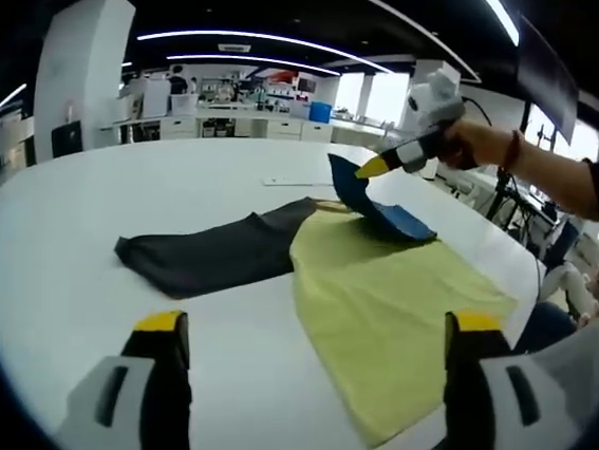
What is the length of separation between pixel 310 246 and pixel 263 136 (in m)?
2.368

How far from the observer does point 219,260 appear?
285 mm

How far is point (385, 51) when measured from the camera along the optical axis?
153.26 inches

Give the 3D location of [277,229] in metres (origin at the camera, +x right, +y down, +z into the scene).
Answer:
(-0.037, 0.008, 0.370)

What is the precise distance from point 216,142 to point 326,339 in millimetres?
937

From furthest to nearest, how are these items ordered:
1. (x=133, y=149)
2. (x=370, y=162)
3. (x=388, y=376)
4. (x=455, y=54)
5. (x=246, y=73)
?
(x=246, y=73) > (x=455, y=54) > (x=133, y=149) > (x=370, y=162) > (x=388, y=376)

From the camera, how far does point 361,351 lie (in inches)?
7.89

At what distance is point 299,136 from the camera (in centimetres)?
244.9

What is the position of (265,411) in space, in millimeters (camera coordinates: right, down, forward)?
(-32, 156, 137)

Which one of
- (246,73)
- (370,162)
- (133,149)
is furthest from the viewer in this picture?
(246,73)

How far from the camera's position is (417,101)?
0.772ft

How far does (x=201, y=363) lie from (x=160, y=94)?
2437 mm

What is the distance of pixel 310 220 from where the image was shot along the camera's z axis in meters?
0.414

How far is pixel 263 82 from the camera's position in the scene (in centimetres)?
548.4

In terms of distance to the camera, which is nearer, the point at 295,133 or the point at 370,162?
the point at 370,162

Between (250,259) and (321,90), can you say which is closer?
(250,259)

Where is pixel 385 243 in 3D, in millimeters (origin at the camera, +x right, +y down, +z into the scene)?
(154, 34, 382)

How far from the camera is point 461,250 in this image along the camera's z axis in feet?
1.303

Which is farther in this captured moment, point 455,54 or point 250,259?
point 455,54

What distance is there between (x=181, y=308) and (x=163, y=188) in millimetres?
359

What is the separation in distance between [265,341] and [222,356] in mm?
47

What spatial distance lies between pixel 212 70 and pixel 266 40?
1891 millimetres

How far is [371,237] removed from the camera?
39.3 centimetres
